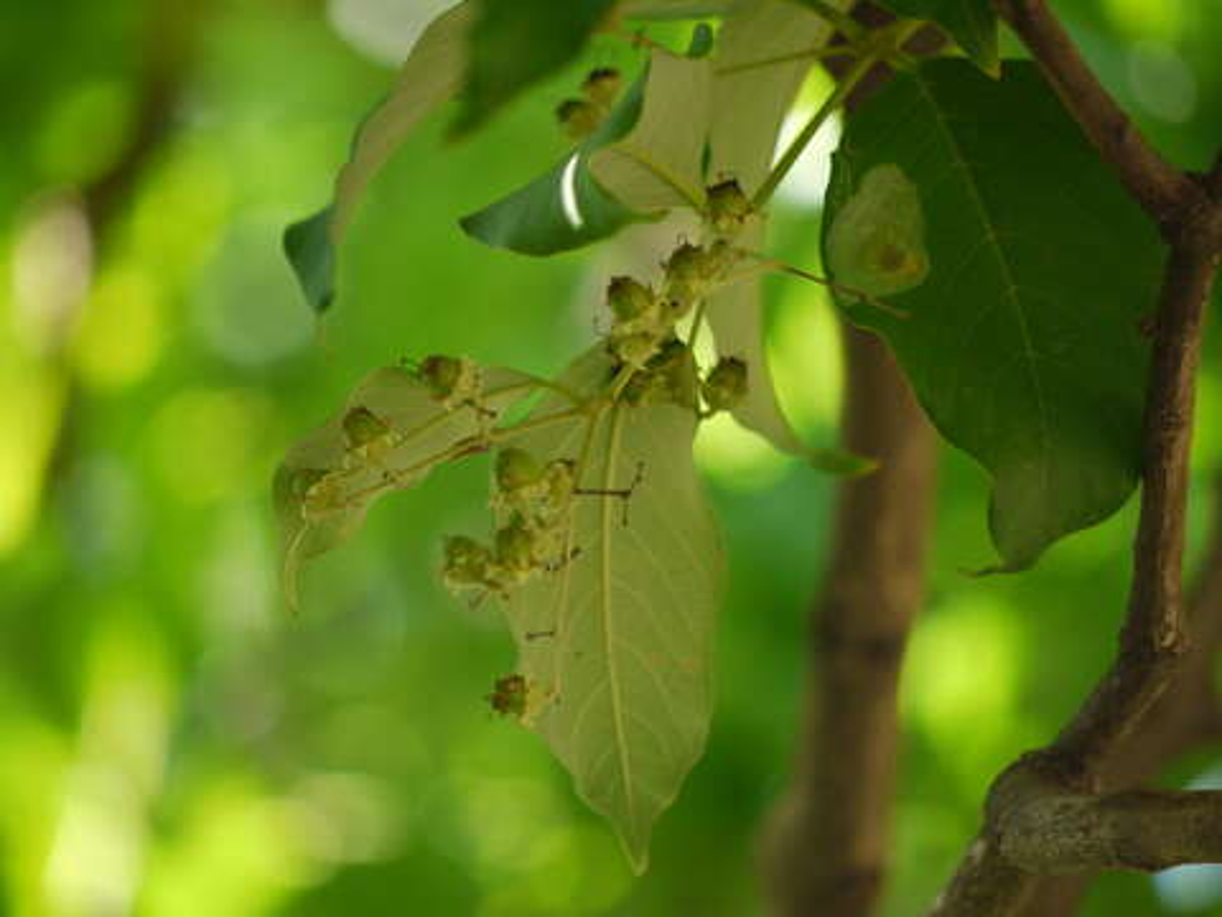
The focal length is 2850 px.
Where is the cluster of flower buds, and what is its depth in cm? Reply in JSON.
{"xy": [518, 531], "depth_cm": 53.2}
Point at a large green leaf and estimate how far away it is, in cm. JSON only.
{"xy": [625, 610], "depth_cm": 57.4}
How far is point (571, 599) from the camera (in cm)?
57.2
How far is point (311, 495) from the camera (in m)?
0.53
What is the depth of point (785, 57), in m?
0.55
